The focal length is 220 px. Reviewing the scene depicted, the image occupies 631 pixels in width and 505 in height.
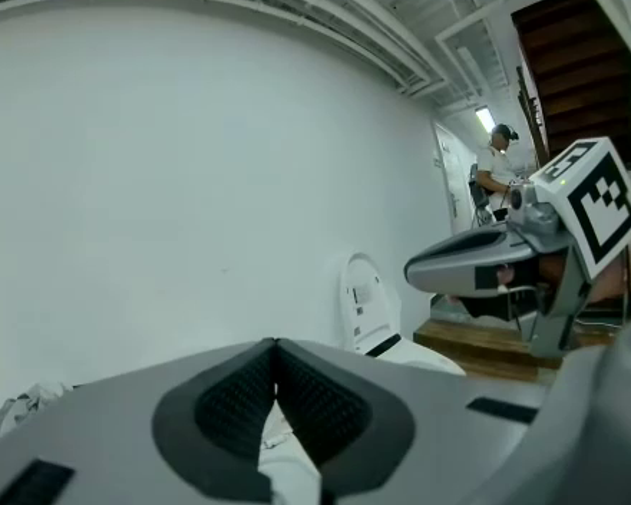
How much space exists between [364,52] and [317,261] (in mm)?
1712

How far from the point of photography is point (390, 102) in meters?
1.850

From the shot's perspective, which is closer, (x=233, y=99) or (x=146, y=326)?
(x=146, y=326)

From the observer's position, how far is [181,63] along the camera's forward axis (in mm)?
659

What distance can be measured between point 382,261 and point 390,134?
1134 millimetres

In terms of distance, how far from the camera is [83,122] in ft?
1.408

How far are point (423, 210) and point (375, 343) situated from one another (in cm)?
144.6

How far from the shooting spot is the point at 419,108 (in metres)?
2.356

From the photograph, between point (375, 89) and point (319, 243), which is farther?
point (375, 89)

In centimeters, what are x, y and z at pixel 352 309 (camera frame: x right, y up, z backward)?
(19.1, -29.0, -112.1)

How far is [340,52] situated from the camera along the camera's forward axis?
1433 mm

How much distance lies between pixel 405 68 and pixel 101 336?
9.832 ft

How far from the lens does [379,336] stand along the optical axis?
121.6 centimetres

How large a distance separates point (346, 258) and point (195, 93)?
46.01 inches

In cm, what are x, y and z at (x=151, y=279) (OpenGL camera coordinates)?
(-58.2, -11.0, -63.7)

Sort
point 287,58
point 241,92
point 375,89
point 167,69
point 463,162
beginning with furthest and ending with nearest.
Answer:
point 463,162 → point 375,89 → point 287,58 → point 241,92 → point 167,69

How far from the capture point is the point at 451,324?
1.856 meters

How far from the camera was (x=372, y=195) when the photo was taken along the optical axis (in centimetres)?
148.2

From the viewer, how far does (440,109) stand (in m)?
2.769

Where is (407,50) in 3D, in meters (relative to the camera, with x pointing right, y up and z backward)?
(0.894, 1.678, -1.400)

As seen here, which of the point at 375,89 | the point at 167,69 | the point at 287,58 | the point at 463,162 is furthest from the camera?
the point at 463,162

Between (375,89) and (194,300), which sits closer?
(194,300)

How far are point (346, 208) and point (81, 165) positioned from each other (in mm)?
1318
